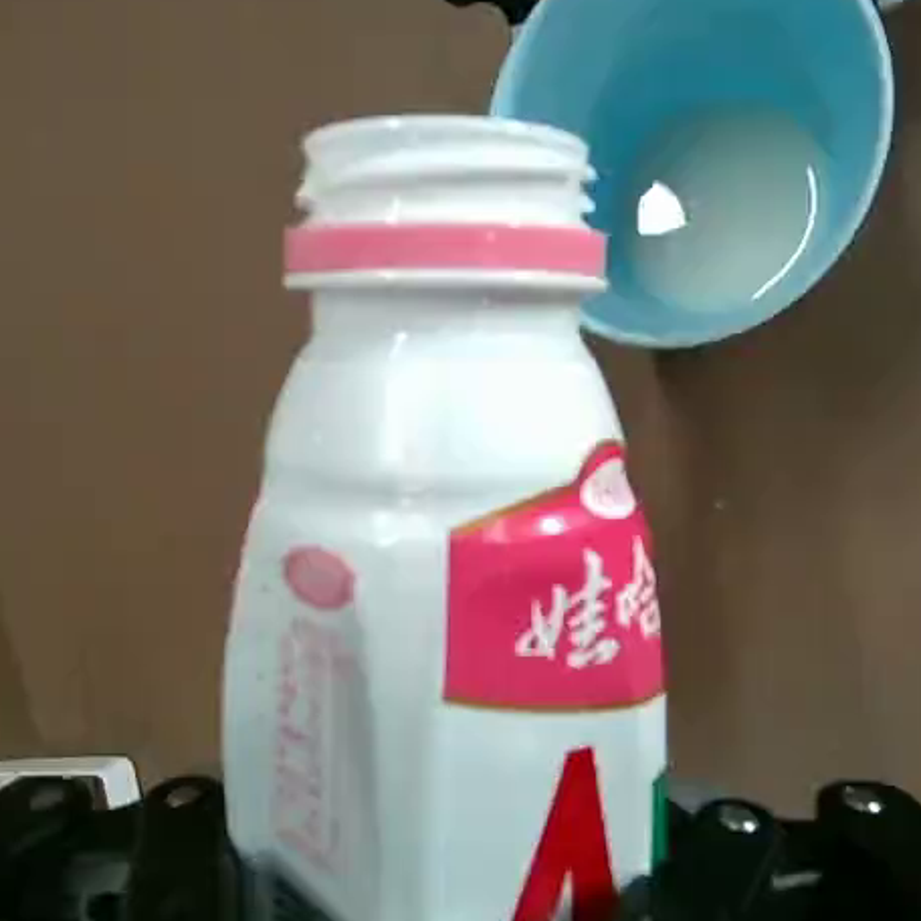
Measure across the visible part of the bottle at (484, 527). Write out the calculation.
True size ~ 4.8 cm
Endpoints: (249, 527), (645, 527)
Apparent size = 645 - 249 = 396 px
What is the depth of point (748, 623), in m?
0.23
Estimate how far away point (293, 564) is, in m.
0.09
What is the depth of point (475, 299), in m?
0.09
